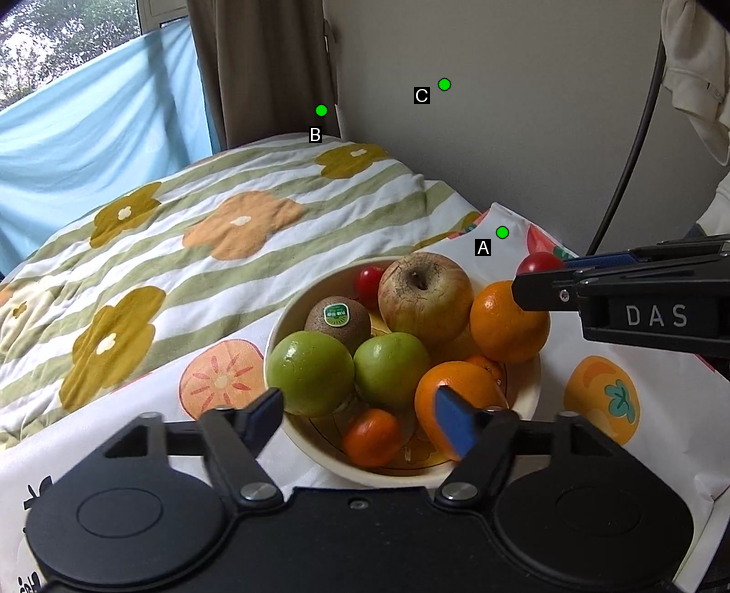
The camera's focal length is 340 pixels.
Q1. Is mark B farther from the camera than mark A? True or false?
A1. true

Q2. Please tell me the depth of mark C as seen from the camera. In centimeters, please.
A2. 78.1 centimetres

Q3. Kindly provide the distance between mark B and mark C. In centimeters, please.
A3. 63.5 centimetres

